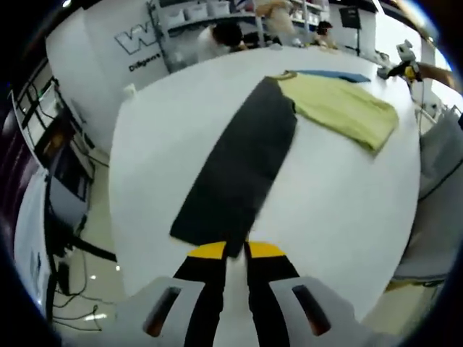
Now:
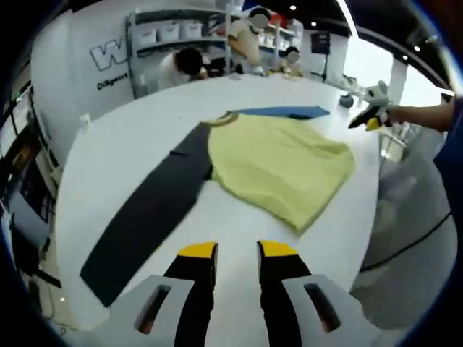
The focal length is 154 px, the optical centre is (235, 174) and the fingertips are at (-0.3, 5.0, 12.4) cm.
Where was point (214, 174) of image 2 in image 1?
[297, 109]
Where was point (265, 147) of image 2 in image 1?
[330, 97]
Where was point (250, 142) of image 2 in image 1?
[316, 92]
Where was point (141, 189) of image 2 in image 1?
[227, 133]
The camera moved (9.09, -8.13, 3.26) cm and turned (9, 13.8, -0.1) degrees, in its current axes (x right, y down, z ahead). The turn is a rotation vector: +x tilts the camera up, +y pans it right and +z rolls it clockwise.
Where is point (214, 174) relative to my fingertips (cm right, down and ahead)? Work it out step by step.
In image 1: (297, 109)
Lens distortion: too large to triangulate
Depth ≈ 27.4 cm
Right of the camera = (x - centre x) * depth / focal length = (214 - 235) * 27.4 / 154 = -3.7 cm
Down from the camera = (y - centre y) * depth / focal length = (174 - 174) * 27.4 / 154 = 0.0 cm
Offset = (right, down, depth) - fingertips = (-3.7, 0.0, 27.4) - (-0.3, 5.0, 12.4) = (-3.4, -5.0, 15.0) cm
Would closing now pinch that exact spot? no
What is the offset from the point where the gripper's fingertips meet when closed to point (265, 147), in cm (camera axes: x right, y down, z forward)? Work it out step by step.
In image 1: (330, 97)
Lens distortion: too large to triangulate
Depth ≈ 34.0 cm
Right of the camera ≈ 6.9 cm
Down from the camera ≈ -6.0 cm
Offset = (right, down, depth) - fingertips = (6.9, -6.0, 34.0) - (-0.3, 5.0, 12.4) = (7.2, -11.0, 21.6) cm
Would closing now pinch that exact spot? no
